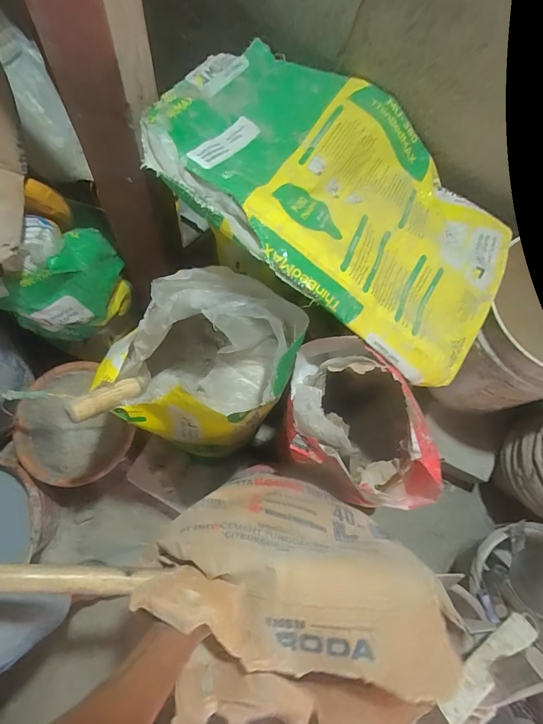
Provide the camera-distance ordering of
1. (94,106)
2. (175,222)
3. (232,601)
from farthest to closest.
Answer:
(175,222) → (94,106) → (232,601)

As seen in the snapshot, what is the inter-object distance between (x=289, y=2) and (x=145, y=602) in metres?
0.888

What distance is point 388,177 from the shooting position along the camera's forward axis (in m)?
0.665

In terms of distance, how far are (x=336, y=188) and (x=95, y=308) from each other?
53.1 centimetres

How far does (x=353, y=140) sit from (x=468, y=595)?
90.4 centimetres

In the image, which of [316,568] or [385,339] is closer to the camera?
[316,568]

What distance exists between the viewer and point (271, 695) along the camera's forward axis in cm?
40.1

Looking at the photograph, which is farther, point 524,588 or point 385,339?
point 524,588

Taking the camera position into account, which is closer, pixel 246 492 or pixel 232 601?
pixel 232 601

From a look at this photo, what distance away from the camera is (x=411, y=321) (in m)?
0.582

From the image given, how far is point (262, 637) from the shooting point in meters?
0.383

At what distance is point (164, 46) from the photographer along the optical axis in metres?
0.793

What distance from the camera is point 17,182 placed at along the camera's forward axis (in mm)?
639

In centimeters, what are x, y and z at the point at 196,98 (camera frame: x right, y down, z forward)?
(-11.0, -38.8, 57.2)

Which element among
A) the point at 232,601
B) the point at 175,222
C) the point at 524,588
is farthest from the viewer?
the point at 524,588

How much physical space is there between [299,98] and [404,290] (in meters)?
0.363

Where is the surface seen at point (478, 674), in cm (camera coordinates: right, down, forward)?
(32.9, 49.7, 59.1)

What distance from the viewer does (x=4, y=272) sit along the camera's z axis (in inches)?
28.53

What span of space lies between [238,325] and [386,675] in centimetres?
45.0

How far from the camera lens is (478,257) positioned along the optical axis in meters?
0.667

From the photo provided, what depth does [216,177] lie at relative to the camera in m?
0.511

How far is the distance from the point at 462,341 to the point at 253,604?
1.589 ft

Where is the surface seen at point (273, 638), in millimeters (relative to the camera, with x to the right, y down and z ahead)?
(2, 285, 383)
